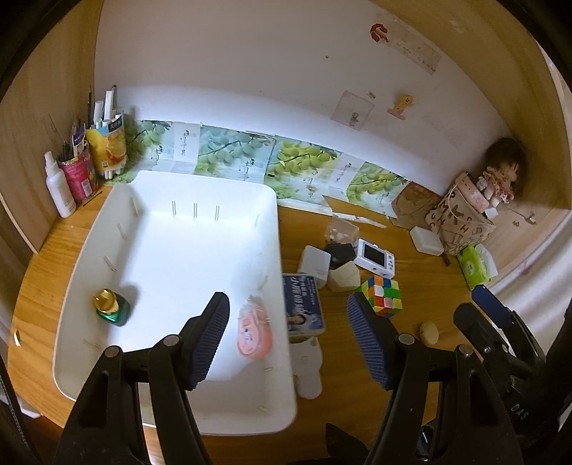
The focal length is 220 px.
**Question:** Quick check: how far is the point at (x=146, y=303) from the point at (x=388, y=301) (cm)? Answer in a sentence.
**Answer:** The vector from the point at (x=146, y=303) to the point at (x=388, y=301) has a length of 34.5 cm.

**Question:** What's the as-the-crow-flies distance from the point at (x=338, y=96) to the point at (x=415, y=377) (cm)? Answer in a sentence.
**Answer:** The distance separating the point at (x=338, y=96) and the point at (x=415, y=377) is roughly 43.4 cm.

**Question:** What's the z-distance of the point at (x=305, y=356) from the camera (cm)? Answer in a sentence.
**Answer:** The distance between the lens and the point at (x=305, y=356) is 25.1 cm.

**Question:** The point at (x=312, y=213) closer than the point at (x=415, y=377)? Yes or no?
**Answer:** no

